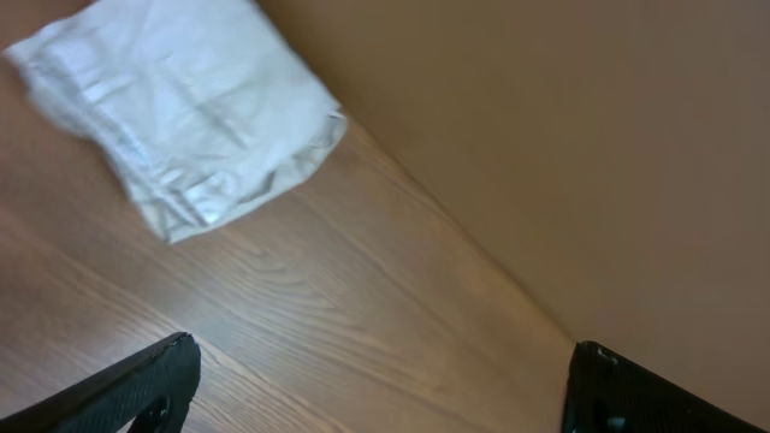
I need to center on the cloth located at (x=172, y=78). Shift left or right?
left
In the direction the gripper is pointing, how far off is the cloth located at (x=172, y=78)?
37.2 centimetres
